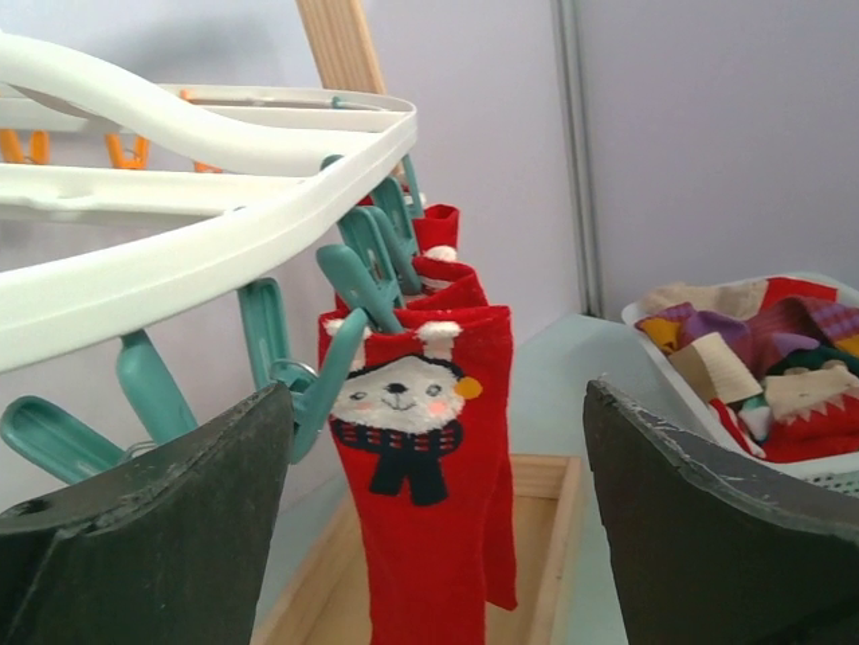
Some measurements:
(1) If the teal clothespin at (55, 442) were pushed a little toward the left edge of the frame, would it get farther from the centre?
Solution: yes
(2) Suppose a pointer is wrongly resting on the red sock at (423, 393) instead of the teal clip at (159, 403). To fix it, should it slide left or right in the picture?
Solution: left
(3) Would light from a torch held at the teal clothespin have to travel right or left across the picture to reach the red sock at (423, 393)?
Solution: right
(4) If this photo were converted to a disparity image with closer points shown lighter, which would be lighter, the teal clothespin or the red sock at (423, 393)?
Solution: the teal clothespin
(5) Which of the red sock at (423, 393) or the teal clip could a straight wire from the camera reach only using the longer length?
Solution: the red sock
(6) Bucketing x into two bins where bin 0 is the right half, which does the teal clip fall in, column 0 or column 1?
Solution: column 1
